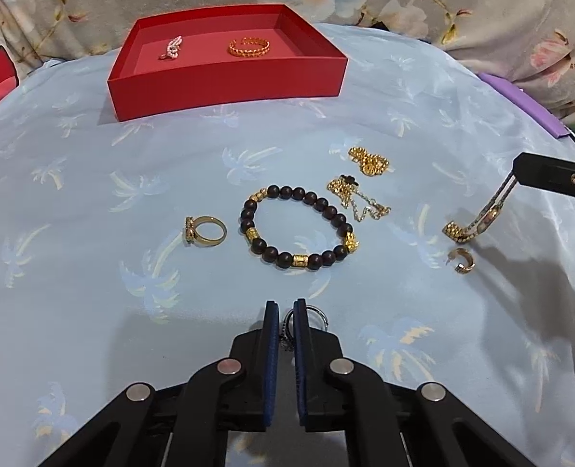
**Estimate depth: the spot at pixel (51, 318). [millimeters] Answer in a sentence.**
From the viewpoint of this photo, the spot at pixel (51, 318) is 116 millimeters away.

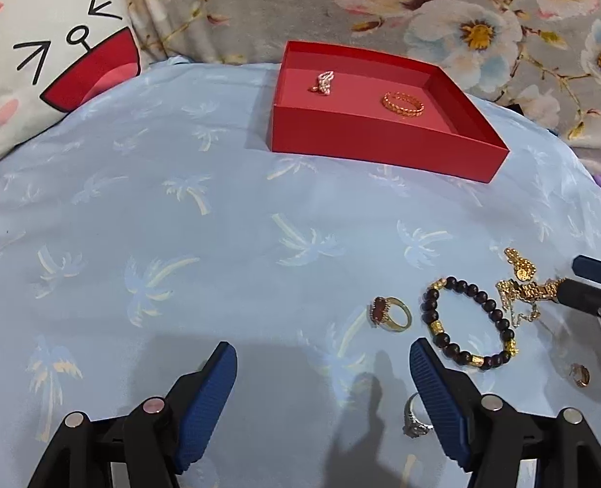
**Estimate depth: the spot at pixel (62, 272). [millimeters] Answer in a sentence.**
From the viewpoint of this photo, the spot at pixel (62, 272) is 148 millimeters away.

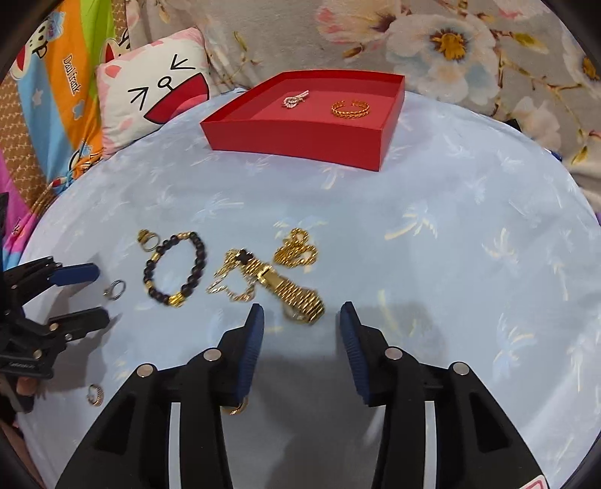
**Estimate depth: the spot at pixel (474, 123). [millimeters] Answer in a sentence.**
From the viewpoint of this photo, the spot at pixel (474, 123) is 250 millimeters away.

